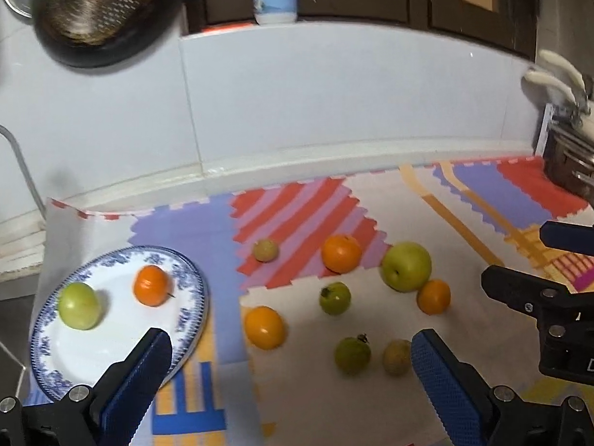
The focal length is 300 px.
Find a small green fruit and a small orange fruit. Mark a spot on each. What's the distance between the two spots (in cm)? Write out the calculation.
Small green fruit: pixel (336, 295), depth ≈ 25.7 cm
Small orange fruit: pixel (150, 286), depth ≈ 26.6 cm
Offset in the image plane ≈ 17.7 cm
Depth offset = 26.6 − 25.7 = 0.9 cm
Straight-line distance = √(offset in the image plane² + depth offset²) = √(17.7² + 0.9²) = 17.7 cm
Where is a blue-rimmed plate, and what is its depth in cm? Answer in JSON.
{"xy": [66, 356], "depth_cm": 22.8}
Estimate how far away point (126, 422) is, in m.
0.065
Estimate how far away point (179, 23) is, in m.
0.286
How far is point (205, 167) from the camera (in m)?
0.420
